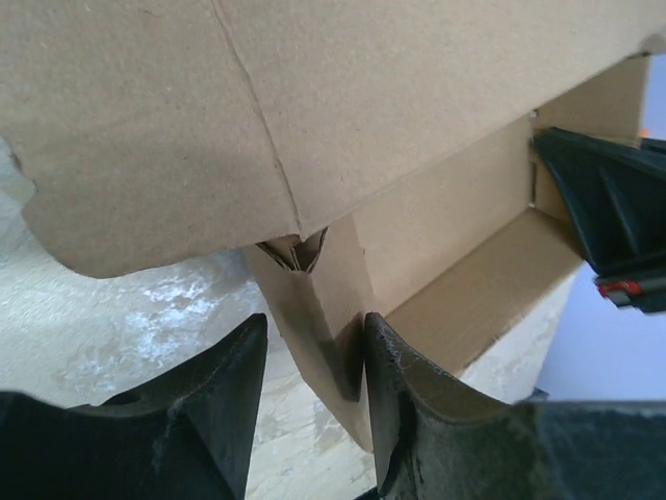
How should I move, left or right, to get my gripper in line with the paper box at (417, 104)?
Pretty sure it's right.
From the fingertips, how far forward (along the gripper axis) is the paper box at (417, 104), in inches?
It's 0.8 inches.
